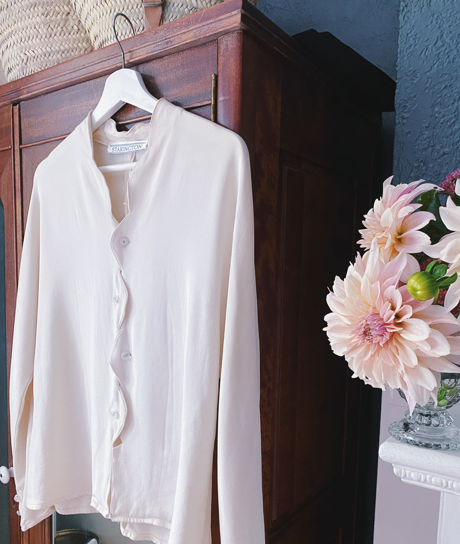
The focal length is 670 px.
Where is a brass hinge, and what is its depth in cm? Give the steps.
Pixel: (214, 99)
Endpoints: (214, 73), (214, 121)
Span in the image = 121 - 73 = 48 px
Physical span ≈ 7.3 cm
Depth = focal length * physical span / span in the image = 670 * 7.3 / 48 = 101.9 cm
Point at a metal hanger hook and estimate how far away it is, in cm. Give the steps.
Pixel: (117, 36)
Endpoints: (119, 12), (122, 67)
Span in the image = sqrt((122 - 119)^2 + (67 - 12)^2) = 55 px
Physical span ≈ 9.2 cm
Depth = focal length * physical span / span in the image = 670 * 9.2 / 55 = 112.1 cm
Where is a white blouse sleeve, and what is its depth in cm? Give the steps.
Pixel: (25, 345)
Endpoints: (20, 511), (33, 187)
Span in the image = sqrt((33 - 20)^2 + (511 - 187)^2) = 324 px
Physical span ≈ 59.8 cm
Depth = focal length * physical span / span in the image = 670 * 59.8 / 324 = 123.7 cm
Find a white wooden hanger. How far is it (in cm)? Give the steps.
Pixel: (121, 95)
Endpoints: (112, 170), (130, 20)
Span in the image = sqrt((130 - 112)^2 + (170 - 20)^2) = 151 px
Physical span ≈ 24.8 cm
Depth = focal length * physical span / span in the image = 670 * 24.8 / 151 = 110.0 cm
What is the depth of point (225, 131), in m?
0.990
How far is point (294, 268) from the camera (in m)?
1.167
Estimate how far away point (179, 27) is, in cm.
102.7
